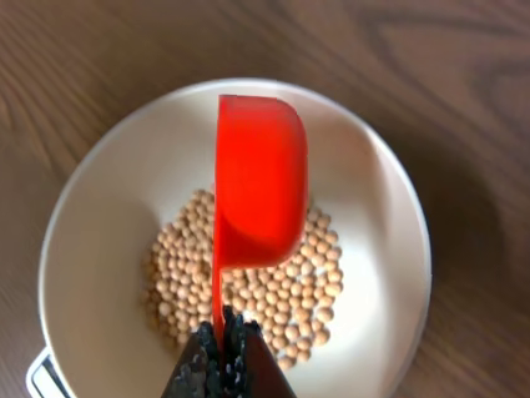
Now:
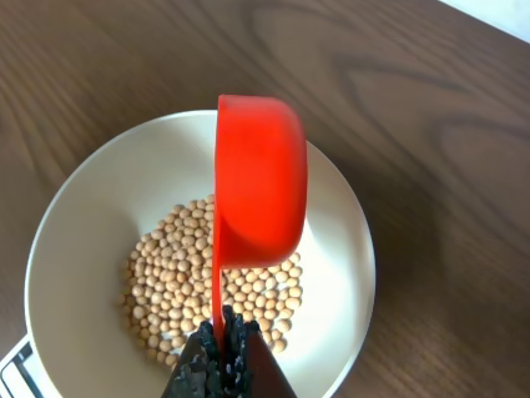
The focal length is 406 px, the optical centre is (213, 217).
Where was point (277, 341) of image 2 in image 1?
[318, 332]
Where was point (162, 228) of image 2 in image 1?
[184, 217]
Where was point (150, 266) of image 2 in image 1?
[173, 258]
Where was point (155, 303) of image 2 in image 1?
[181, 298]
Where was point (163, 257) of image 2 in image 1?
[187, 248]
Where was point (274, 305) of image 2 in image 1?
[312, 292]
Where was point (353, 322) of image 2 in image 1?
[407, 310]
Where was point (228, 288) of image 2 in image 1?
[259, 277]
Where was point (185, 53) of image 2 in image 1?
[196, 27]
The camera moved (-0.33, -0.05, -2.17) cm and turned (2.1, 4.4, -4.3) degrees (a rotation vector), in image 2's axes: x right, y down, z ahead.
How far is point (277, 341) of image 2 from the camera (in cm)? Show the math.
Same point in image 1: (318, 332)
Lens distortion: small
Corrected for the turn = (318, 332) rotated by (-2.1, -4.4, 4.3) degrees = (277, 353)
Shift in y = 353 − 341 = 12 px
Pixels from centre = 353 − 217 = 136 px
Depth = (focal length × move down − pixels from centre × move ahead) / shift = (406 × (-0.05) − 136 × (-2.17)) / 12 = (-20.3 − (-295.12)) / 12 = 274.82 / 12 = 22.9 cm
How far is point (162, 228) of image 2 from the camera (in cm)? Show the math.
Same point in image 1: (184, 217)
Lens distortion: small
Corrected for the turn = (184, 217) rotated by (-2.1, -4.4, 4.3) degrees = (152, 229)
Shift in x = 152 − 162 = -10 px
Pixels from centre = 152 − 213 = -61 px
Depth = (focal length × move right − pixels from centre × move ahead) / shift = (406 × (-0.33) − (-61) × (-2.17)) / (-10) = (-133.98 − 132.37) / (-10) = -266.35 / (-10) = 26.6 cm
